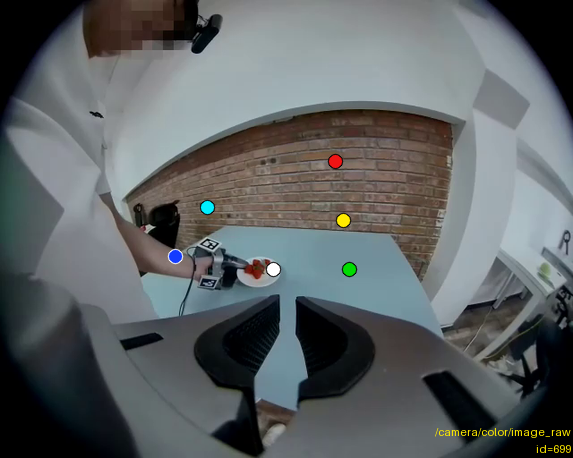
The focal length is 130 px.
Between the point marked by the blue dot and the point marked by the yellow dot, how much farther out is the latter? Taking the point marked by the blue dot as the reference, the point marked by the yellow dot is farther away by 0.450 m.
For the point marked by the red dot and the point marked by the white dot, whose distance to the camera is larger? From the camera's viewpoint, the farther of the point marked by the red dot and the point marked by the white dot is the point marked by the red dot.
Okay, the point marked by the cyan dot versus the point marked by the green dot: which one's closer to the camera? For the point marked by the cyan dot versus the point marked by the green dot, closer to the camera is the point marked by the green dot.
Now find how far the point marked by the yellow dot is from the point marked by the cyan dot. Going straight from the point marked by the cyan dot to the point marked by the yellow dot covers 1.113 m.
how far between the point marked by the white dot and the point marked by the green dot The Euclidean distance from the point marked by the white dot to the point marked by the green dot measures 0.288 m.
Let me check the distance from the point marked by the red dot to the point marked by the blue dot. Between the point marked by the red dot and the point marked by the blue dot, the distance is 0.804 m.
